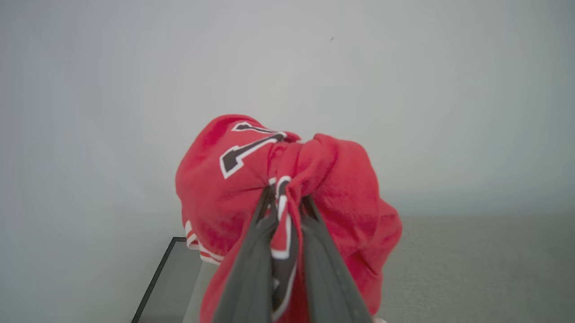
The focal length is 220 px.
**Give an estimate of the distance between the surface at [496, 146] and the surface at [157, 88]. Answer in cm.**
74.1 centimetres

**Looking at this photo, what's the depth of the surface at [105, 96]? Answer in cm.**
45.9 centimetres

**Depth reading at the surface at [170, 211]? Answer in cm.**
72.4 centimetres

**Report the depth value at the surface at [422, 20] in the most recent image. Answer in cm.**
34.1 centimetres

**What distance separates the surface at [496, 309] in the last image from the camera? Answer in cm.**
30.8 centimetres

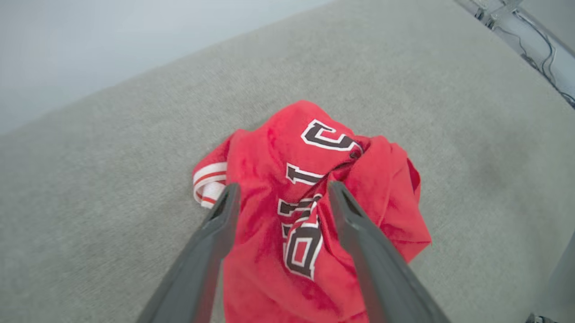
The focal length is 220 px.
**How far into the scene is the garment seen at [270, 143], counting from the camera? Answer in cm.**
15.6 centimetres

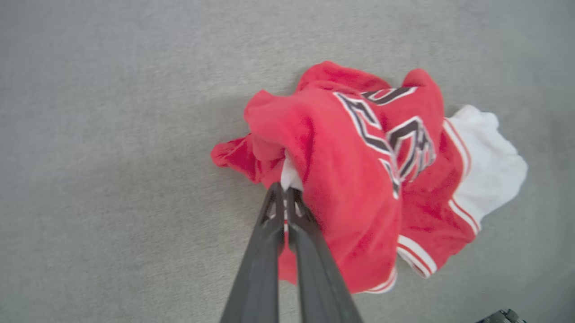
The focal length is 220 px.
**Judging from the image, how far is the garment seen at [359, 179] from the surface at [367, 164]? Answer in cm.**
0.9 centimetres

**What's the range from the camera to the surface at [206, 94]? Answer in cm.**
21.3 centimetres

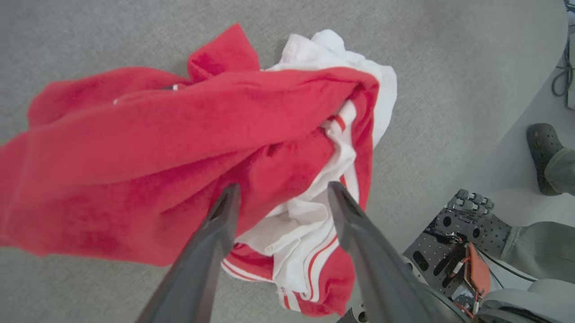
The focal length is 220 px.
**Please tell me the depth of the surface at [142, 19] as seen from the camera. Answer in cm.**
16.5 centimetres

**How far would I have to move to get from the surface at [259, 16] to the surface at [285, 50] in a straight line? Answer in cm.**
4.1 centimetres

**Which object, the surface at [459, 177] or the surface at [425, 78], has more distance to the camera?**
the surface at [459, 177]

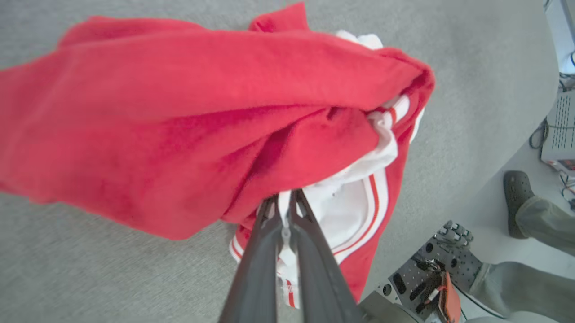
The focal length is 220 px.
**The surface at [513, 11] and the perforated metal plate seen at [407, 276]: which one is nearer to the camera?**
the surface at [513, 11]

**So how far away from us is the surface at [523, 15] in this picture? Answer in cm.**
31.8 centimetres

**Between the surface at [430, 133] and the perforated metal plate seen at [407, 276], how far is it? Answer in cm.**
41.1 centimetres

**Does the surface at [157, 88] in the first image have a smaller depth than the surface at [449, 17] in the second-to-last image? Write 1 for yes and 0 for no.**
0

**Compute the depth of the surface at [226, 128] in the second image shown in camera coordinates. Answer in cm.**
23.1 centimetres

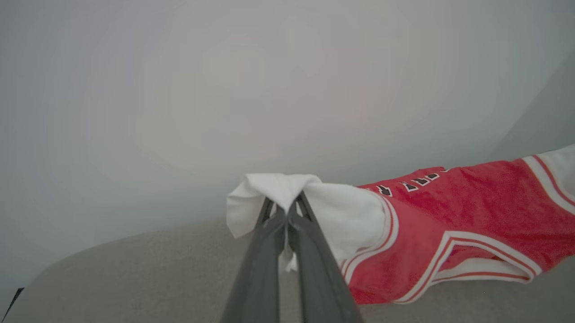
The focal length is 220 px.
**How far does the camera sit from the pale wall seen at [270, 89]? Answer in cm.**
29.4 centimetres

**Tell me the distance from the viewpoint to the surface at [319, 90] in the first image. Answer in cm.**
41.9 centimetres

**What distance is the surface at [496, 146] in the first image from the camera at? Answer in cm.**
47.5 centimetres

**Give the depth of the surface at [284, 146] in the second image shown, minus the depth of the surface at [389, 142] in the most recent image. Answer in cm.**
-26.5 centimetres

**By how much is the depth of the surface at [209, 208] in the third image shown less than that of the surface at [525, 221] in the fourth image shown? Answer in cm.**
47.6 centimetres

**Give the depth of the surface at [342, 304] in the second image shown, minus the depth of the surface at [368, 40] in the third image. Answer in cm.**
-12.8 centimetres

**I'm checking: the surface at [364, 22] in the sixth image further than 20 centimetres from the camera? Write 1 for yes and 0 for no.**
1

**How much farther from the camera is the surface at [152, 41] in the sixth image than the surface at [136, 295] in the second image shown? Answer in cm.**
6.2 centimetres

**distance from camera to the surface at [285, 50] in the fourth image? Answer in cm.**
17.5 centimetres

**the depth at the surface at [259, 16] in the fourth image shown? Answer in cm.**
18.3 centimetres

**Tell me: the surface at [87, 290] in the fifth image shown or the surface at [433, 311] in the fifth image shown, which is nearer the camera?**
the surface at [87, 290] in the fifth image shown

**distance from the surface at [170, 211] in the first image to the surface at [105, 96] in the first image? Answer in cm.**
41.1 centimetres

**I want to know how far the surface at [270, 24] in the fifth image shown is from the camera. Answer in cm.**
16.6 centimetres

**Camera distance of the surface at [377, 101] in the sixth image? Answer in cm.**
35.2 centimetres

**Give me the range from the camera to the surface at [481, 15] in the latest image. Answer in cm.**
30.7 centimetres

